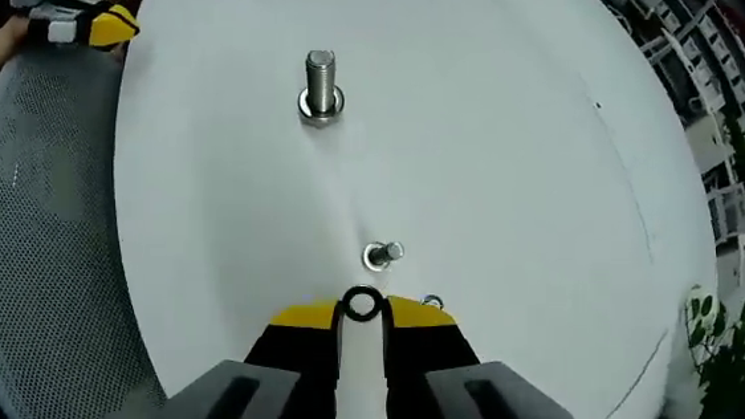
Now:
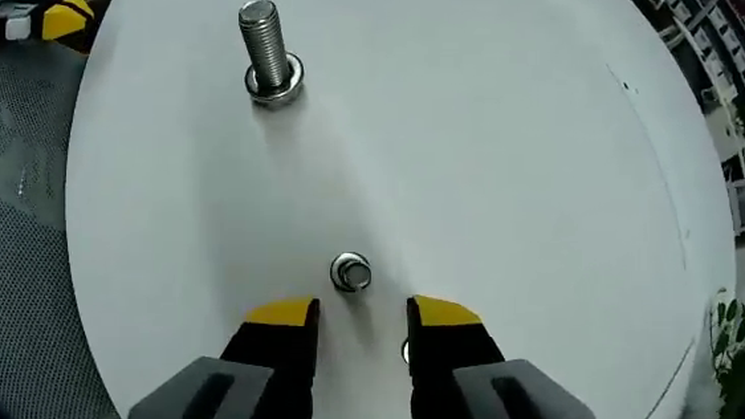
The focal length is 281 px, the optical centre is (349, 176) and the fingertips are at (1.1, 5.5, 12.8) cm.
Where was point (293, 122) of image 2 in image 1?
[333, 140]
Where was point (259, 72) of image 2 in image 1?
[311, 100]
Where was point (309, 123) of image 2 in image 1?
[346, 141]
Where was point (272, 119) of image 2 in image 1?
[316, 136]
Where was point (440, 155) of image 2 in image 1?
[441, 169]
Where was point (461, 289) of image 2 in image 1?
[452, 290]
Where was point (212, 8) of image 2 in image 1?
[243, 26]
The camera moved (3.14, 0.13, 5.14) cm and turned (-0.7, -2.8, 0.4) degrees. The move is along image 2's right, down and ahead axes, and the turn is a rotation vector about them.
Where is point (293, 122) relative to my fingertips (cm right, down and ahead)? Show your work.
Same point in image 1: (333, 140)
Lens distortion: small
Without the rotation = (333, 140) rotated by (0.7, 2.8, -0.4) degrees = (346, 137)
Shift in x = 346 - 293 = 53 px
Pixels from centre = 346 - 349 = -3 px
Depth = (focal length * move right - pixels from centre * move ahead) / shift = (281 * 3.14 - (-3) * 5.14) / 53 = (882.34 - (-15.42)) / 53 = 897.76 / 53 = 16.9 cm
Right of the camera ~ -3.5 cm
Down from the camera ~ -3.4 cm
Offset = (right, down, depth) - fingertips = (-3.5, -3.4, 16.9) - (1.1, 5.5, 12.8) = (-4.6, -8.9, 4.1) cm
Would the fingertips close on that exact spot? no
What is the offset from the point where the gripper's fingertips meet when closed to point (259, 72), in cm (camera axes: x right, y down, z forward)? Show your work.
Same point in image 1: (311, 100)
Lens distortion: too large to triangulate
Estimated depth ~ 14.1 cm
Right of the camera ~ -5.0 cm
Down from the camera ~ -5.8 cm
Offset = (right, down, depth) - fingertips = (-5.0, -5.8, 14.1) - (1.1, 5.5, 12.8) = (-6.1, -11.3, 1.3) cm
Would the fingertips close on that exact spot? no
